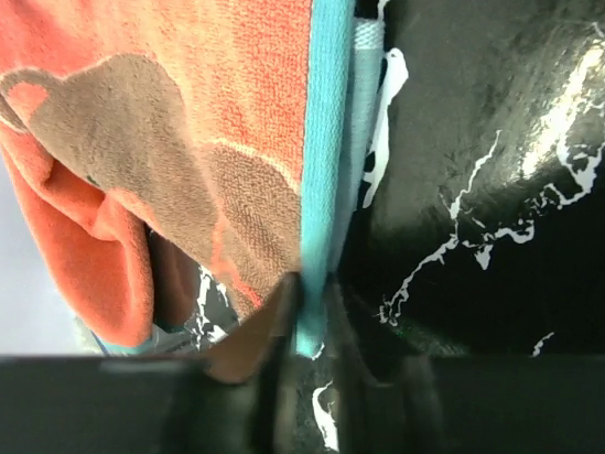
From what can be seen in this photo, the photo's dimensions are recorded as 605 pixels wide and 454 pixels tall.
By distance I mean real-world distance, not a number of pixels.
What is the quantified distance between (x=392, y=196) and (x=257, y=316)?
0.050 metres

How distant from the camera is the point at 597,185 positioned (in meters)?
0.082

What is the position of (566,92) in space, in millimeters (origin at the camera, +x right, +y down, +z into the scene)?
(51, -26, 81)

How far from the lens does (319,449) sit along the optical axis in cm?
19.7

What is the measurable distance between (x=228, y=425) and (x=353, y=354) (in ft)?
0.111

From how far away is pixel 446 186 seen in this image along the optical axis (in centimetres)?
10.7

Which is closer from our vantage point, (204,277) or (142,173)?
(142,173)

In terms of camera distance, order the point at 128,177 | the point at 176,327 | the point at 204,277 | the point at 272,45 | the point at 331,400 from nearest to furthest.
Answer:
the point at 272,45 → the point at 331,400 → the point at 128,177 → the point at 204,277 → the point at 176,327

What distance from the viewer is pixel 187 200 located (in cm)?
18.1

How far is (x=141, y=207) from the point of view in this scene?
19.9cm

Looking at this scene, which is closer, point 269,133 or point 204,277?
point 269,133

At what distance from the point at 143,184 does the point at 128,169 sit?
0.47 inches

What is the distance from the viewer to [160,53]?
0.576ft

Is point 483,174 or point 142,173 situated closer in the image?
point 483,174

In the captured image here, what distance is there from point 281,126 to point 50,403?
10.0 centimetres

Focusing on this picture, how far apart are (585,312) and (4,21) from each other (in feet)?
0.916

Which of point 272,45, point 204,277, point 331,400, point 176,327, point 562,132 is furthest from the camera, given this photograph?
point 176,327

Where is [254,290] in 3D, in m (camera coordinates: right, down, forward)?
(-0.019, 0.025, 0.171)

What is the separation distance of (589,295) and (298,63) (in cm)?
8.7

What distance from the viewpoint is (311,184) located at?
119 millimetres

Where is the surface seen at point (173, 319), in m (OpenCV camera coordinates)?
(-0.086, 0.061, 0.289)

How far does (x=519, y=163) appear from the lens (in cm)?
9.2

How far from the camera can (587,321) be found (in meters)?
0.091
